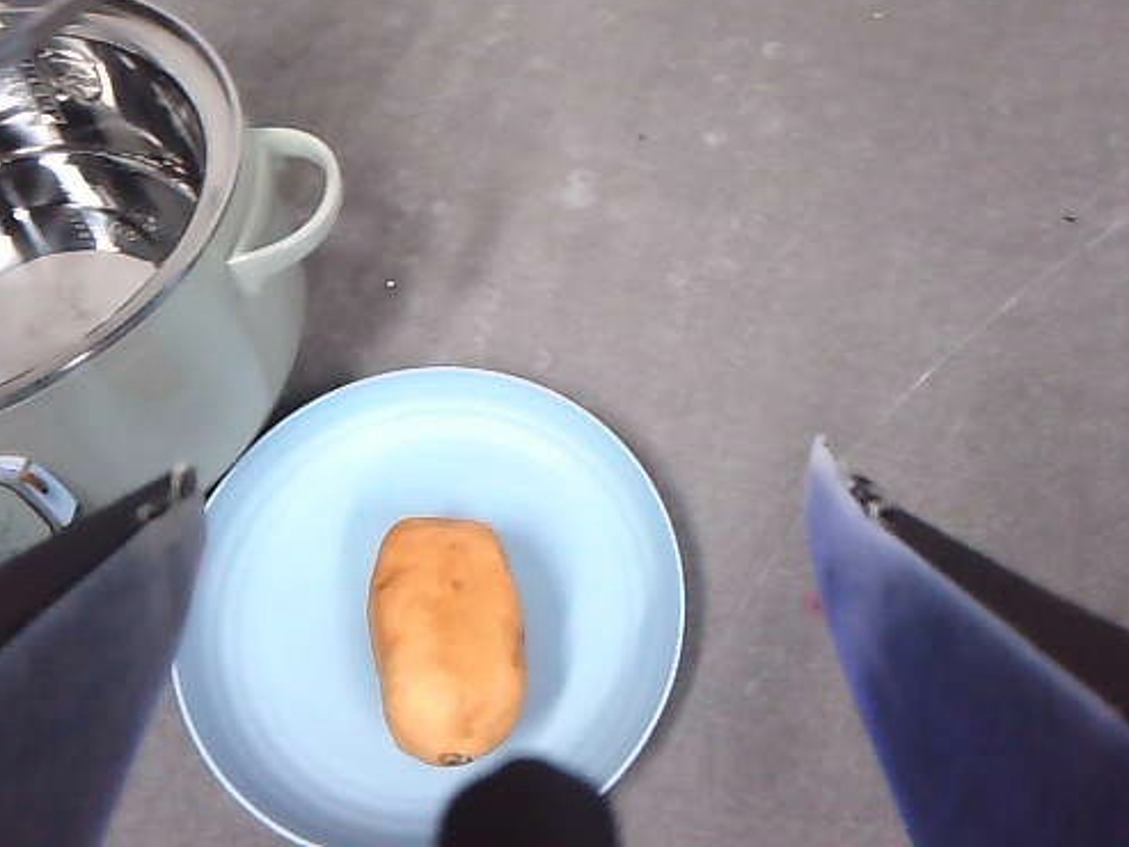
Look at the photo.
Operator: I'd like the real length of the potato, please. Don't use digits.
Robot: Eight centimetres.
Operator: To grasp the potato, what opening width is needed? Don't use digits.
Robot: Five centimetres.
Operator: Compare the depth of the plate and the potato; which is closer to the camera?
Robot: The potato.
